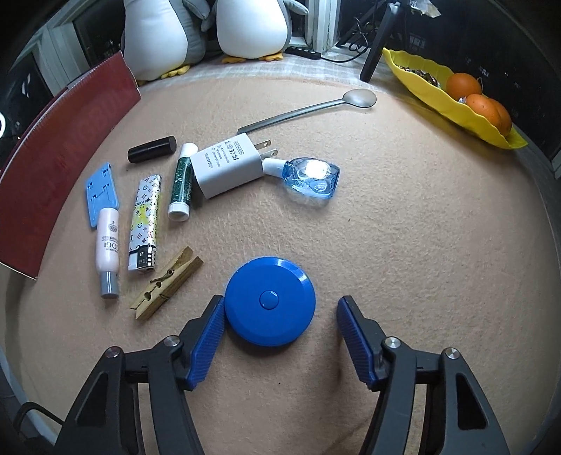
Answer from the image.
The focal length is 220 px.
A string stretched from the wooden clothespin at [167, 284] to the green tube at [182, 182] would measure 7.3 cm.
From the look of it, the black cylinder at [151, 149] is 16.3 cm from the camera.
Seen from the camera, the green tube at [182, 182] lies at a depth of 14.2 cm.
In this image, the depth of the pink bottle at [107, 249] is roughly 12.0 cm.
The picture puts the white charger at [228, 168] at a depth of 13.6 cm.
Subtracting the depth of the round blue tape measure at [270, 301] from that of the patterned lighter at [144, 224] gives 2.7 cm.
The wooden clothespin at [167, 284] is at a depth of 11.7 cm.
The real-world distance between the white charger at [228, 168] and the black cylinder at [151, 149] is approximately 9.7 cm.
